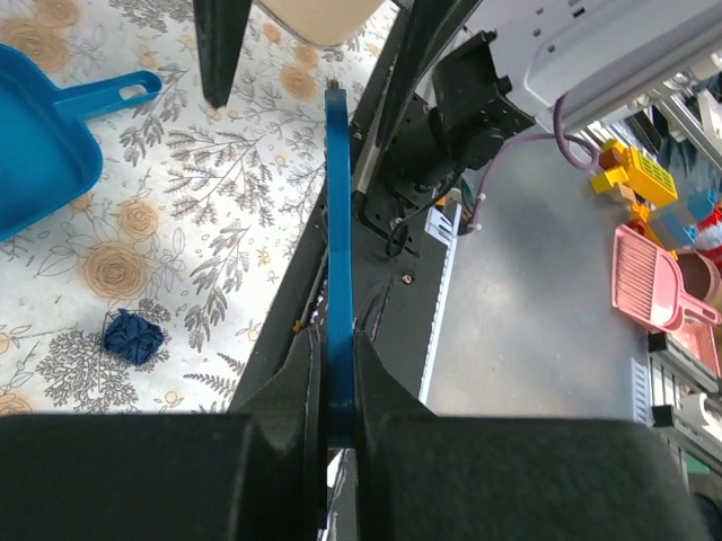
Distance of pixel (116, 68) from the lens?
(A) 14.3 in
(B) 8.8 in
A
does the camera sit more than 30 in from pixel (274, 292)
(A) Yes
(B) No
B
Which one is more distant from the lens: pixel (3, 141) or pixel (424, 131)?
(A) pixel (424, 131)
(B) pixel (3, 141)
A
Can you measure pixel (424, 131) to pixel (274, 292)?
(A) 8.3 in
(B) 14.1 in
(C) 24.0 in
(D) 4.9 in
A
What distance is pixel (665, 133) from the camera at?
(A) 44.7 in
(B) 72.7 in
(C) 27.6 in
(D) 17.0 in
A
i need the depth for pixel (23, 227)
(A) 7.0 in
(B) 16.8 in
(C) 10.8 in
C
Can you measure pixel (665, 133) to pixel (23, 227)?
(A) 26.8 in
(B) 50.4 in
B
